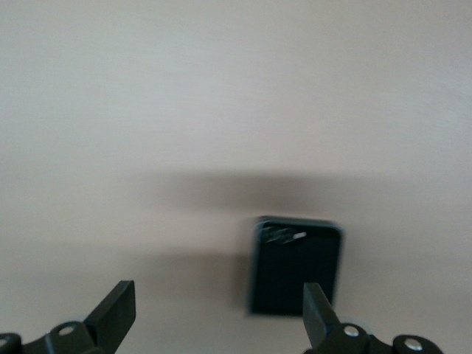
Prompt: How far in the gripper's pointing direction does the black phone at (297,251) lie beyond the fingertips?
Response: Around 0.058 meters to go.

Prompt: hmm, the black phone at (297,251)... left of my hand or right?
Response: Right, judging by the image.

